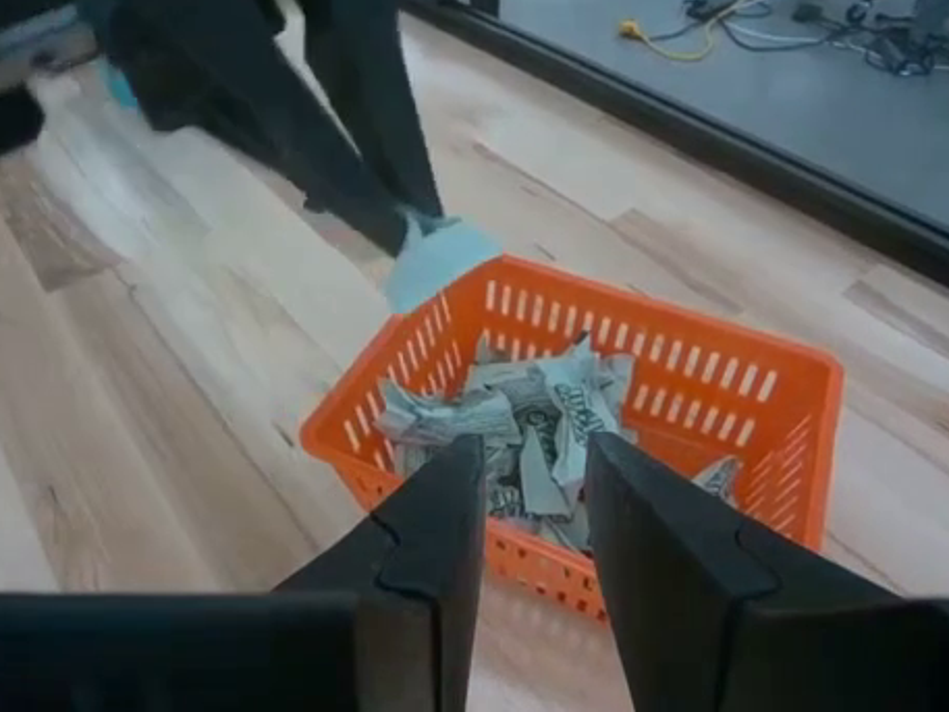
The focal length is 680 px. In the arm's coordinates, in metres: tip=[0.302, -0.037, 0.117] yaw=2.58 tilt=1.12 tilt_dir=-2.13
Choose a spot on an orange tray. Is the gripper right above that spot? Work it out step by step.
Orange tray: pixel (734, 391)
Going straight down, the gripper lands at: (500, 707)
Error right in the image ≈ 0.088 m
Error up in the image ≈ 0.102 m
Image right, in the arm's axes = (cos(yaw), sin(yaw)) = (cos(2.58), sin(2.58)) = (-0.846, 0.533)
Image up, in the arm's axes = (-sin(yaw), cos(yaw)) = (-0.533, -0.846)
Move = error right × image right + error up × image up = 0.088 × (-0.846, 0.533) + 0.102 × (-0.533, -0.846) = (-0.129, -0.039) m
Target = tip + move = (0.302, -0.037) + (-0.129, -0.039) = (0.173, -0.076) m
Distance to move = √((-0.129)² + (-0.039)²) = 0.135 m
Lined up (within 0.02 m)? 0.135 ≥ 0.02, so no
